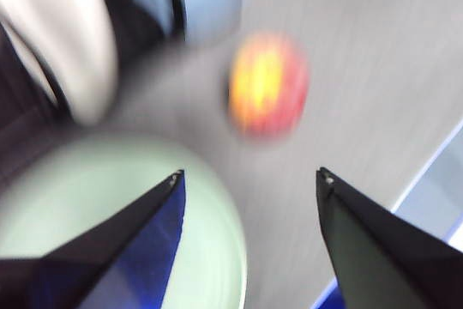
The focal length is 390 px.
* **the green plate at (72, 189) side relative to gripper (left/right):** left
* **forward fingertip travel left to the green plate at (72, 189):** 0.176 m
